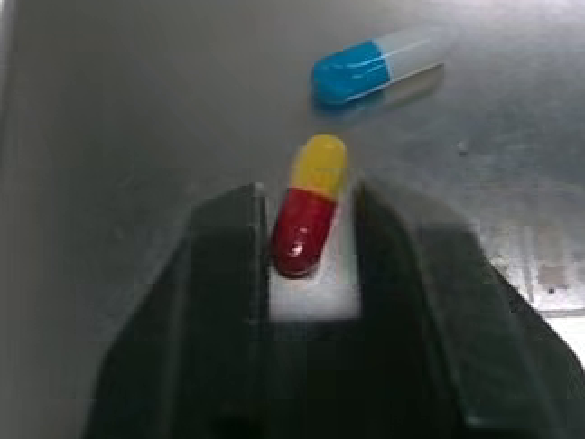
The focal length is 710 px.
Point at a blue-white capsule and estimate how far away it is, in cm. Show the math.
Position in the image: (380, 62)
Opposite edges: (313, 89), (445, 35)
Apparent size = √((445 - 313)² + (89 - 35)²) = 143 px
True size ≈ 2.3 cm
Depth = focal length × true size / apparent size = 710 × 2.3 / 143 = 11.4 cm
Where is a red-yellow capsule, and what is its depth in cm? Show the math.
Position in the image: (304, 224)
Opposite edges: (288, 274), (330, 136)
Apparent size = √((330 - 288)² + (274 - 136)²) = 144 px
True size ≈ 2.1 cm
Depth = focal length × true size / apparent size = 710 × 2.1 / 144 = 10.4 cm
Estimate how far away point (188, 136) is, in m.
0.109
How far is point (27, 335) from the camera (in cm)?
9.8
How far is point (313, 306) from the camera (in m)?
0.097
